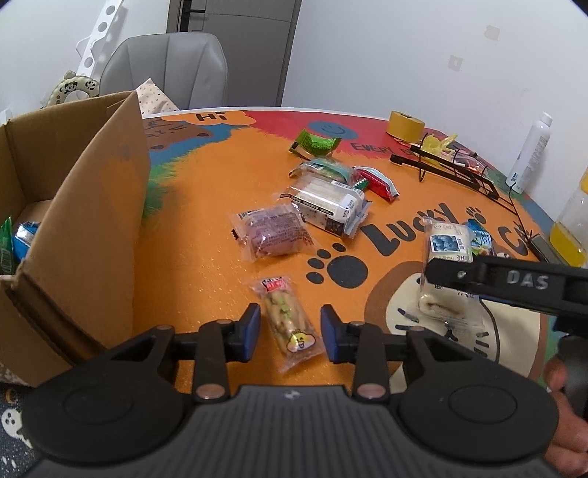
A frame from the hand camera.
The wafer packet near (x=288, y=322) — depth? Answer in a sentence.
The camera is 15.2 cm from the wafer packet near (x=288, y=322).
Tell me if point (x=208, y=46) is farther away than point (x=207, y=127).
yes
Please compute the straight-line distance between point (x=363, y=82) and the wafer packet near (x=288, y=322). Tell me briefly.
Looks like 132.2 cm.
